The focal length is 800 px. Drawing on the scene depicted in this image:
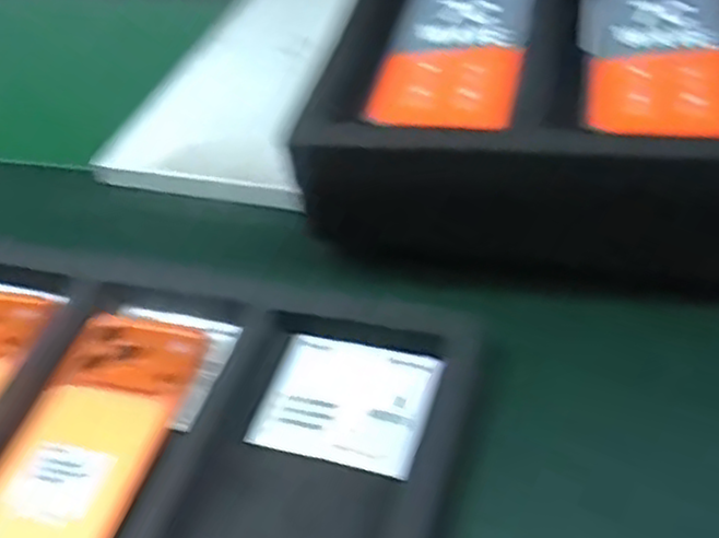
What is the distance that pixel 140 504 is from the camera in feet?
1.299

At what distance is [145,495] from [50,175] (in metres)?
0.317

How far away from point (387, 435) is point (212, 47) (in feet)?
1.307

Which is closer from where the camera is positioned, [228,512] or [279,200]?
[228,512]

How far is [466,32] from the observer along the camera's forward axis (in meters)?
0.482

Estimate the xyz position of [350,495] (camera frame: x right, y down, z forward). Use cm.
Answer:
(-0.4, 10.8, 38.2)

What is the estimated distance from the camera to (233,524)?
387mm

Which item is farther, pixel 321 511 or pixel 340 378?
pixel 340 378

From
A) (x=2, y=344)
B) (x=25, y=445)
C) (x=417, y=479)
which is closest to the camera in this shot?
(x=417, y=479)

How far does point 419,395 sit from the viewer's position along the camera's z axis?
0.417 meters

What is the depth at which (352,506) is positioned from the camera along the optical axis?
0.378 metres

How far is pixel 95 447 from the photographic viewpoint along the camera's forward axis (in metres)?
0.423

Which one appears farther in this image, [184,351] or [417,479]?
[184,351]

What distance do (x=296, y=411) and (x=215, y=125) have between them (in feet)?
0.945

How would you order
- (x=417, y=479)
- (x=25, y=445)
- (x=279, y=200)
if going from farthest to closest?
(x=279, y=200) → (x=25, y=445) → (x=417, y=479)

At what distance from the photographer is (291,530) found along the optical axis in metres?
0.378

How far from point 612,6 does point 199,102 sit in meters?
0.322

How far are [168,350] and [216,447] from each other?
74 mm

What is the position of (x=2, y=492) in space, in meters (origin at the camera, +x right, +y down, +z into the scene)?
(-0.180, 0.113, 0.411)

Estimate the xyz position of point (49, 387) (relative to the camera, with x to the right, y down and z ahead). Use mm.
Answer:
(-172, 66, 451)

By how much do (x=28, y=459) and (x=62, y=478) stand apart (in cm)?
2.2

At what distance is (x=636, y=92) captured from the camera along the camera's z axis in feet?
1.344

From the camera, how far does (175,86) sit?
0.641m
